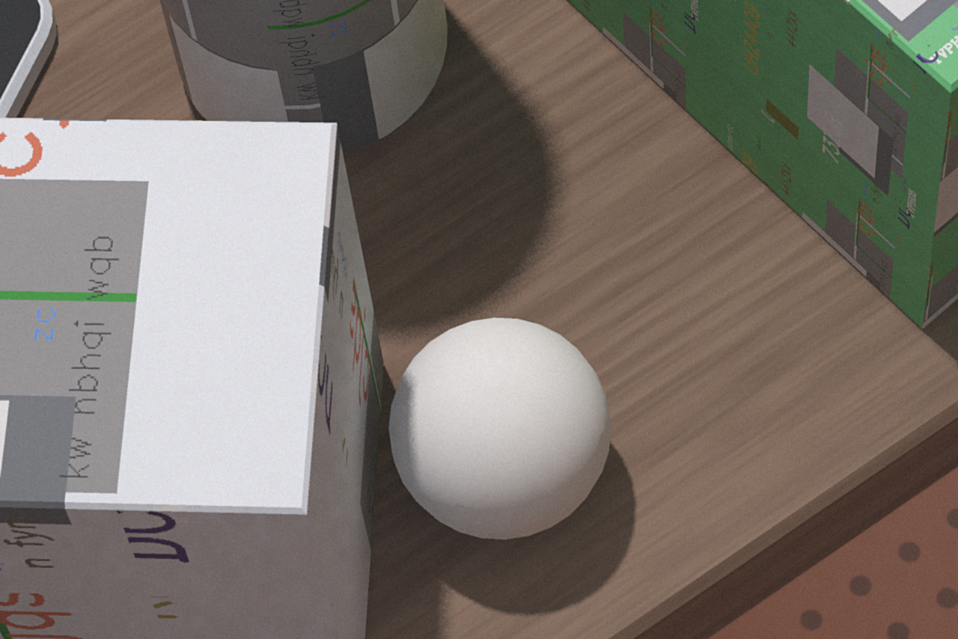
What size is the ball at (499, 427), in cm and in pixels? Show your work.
True size ≈ 3.9 cm
Opposite edges: (482, 319), (517, 536)
Apparent size = √((517 − 482)² + (536 − 319)²) = 220 px
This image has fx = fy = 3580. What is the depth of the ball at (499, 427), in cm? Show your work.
Distance from the camera = focal length × true size ÷ apparent size = 3580 × 3.9 ÷ 220 = 63.5 cm
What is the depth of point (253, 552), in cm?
57.4
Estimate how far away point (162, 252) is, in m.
0.58
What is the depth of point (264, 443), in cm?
56.4
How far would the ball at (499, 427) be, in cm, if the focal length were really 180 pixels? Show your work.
Distance from the camera = focal length × true size ÷ apparent size = 180 × 3.9 ÷ 220 = 3.2 cm
